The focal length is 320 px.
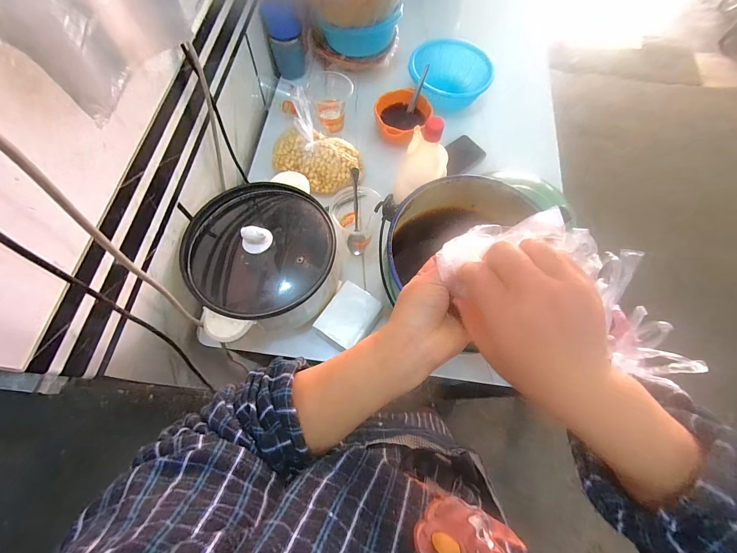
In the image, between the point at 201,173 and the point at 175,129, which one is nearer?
the point at 175,129

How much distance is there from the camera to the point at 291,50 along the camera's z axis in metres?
0.782

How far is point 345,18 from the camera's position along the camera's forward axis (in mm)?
667

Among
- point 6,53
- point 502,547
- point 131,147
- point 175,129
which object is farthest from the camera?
point 175,129

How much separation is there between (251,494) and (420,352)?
154mm

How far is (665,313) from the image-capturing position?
5.074 feet

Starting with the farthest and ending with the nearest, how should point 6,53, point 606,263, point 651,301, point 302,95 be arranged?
point 651,301 > point 302,95 > point 606,263 > point 6,53

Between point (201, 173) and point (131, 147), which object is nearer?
point (131, 147)

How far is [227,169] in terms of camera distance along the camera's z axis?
606 mm

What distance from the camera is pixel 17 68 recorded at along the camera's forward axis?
10.59 inches

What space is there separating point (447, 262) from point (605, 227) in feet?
6.798

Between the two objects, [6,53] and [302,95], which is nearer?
[6,53]

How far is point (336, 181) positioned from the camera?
667 millimetres

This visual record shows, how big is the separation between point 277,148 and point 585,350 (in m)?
0.646

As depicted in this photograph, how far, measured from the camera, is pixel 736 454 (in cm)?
18.4

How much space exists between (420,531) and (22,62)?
1.564 feet

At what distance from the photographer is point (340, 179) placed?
2.186 ft

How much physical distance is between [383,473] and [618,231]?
2.154 meters

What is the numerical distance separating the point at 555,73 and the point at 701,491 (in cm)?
249.7

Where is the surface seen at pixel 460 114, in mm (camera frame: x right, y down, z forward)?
(241, -423, 845)

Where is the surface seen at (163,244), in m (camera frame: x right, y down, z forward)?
(-0.302, -0.048, 0.475)

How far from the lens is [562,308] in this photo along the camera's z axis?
20.4cm

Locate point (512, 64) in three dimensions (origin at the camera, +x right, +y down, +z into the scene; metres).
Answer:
(0.411, -0.605, 0.920)
